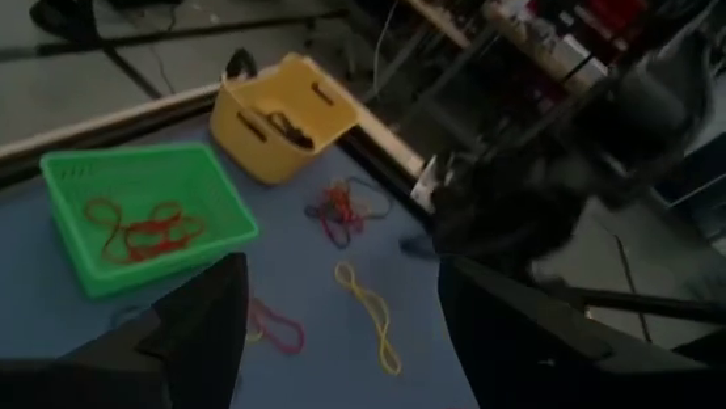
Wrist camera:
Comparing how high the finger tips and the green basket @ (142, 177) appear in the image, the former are lower.
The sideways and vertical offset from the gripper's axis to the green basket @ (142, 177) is 16.8 cm to the left and 5.9 cm down.
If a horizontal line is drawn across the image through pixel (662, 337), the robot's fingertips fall above it.
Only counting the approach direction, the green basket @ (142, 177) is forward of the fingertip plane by 28.4 cm.
